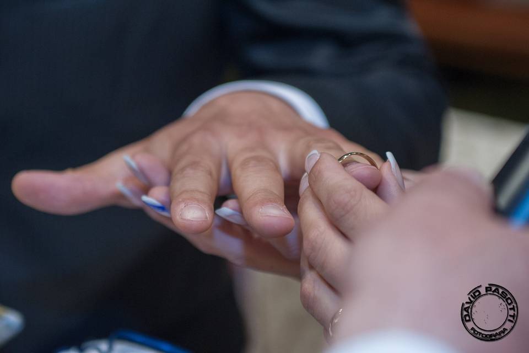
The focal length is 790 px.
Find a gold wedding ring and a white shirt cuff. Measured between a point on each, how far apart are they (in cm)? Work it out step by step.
Gold wedding ring: at (359, 155), depth: about 38.7 cm
White shirt cuff: at (269, 89), depth: about 50.7 cm
Offset in the image plane: about 6.3 cm
Depth offset = 50.7 - 38.7 = 12.0 cm
Distance = sqrt(offset in the image plane^2 + depth offset^2) = sqrt(6.3^2 + 12.0^2) = 13.6 cm
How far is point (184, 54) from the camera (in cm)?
59.0
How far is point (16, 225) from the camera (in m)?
0.546
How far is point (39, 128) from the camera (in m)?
0.538
